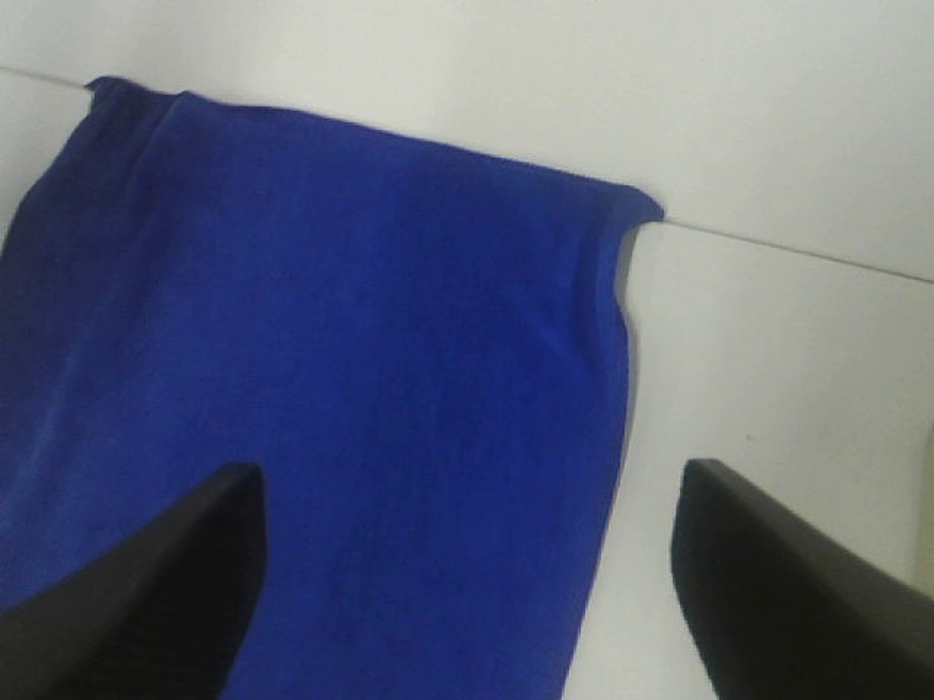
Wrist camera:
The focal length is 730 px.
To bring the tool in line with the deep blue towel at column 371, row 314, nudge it left.
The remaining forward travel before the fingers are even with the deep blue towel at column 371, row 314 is 9.3 inches.
